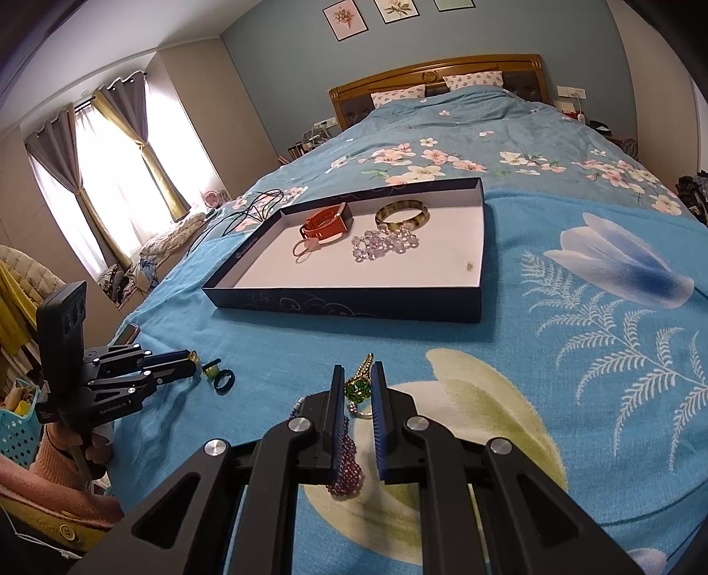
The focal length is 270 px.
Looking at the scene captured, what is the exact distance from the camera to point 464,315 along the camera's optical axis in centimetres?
16.7

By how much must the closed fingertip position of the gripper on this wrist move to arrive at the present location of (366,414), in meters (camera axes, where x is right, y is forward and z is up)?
(0.005, 0.022, -0.027)

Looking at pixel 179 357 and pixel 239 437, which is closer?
pixel 239 437

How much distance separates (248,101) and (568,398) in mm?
3310

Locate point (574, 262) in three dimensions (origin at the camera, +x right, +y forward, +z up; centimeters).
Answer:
(17.9, 16.7, 3.6)

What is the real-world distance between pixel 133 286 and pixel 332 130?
2.23 m

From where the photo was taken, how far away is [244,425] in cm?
17.2

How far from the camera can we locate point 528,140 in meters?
0.67

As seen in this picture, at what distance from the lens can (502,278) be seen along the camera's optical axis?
0.19 metres

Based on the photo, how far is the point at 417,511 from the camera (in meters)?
0.10

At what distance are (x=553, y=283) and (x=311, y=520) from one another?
224 mm

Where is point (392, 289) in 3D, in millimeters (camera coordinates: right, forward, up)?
(24, 174, 11)

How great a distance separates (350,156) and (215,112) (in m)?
2.17

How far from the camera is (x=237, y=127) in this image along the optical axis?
7.055ft

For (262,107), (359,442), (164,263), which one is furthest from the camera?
(262,107)

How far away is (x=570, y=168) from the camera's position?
456 millimetres

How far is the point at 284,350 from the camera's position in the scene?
21.5cm

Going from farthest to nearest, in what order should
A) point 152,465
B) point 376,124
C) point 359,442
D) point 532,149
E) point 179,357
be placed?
1. point 376,124
2. point 532,149
3. point 179,357
4. point 152,465
5. point 359,442

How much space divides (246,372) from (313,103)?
2.74 metres

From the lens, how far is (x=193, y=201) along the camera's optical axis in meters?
2.22

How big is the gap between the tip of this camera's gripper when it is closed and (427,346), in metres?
0.06

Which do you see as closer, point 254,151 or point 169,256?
point 169,256

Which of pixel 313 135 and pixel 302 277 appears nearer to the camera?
pixel 302 277

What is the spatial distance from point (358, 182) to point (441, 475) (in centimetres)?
61.9

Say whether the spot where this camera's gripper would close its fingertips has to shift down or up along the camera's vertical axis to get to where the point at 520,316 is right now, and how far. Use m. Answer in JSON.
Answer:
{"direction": "up", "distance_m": 0.029}

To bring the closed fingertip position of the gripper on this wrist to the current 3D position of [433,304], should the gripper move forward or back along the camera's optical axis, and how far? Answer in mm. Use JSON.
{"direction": "forward", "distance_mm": 41}

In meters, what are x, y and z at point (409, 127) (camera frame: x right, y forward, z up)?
(0.247, 1.028, 0.815)
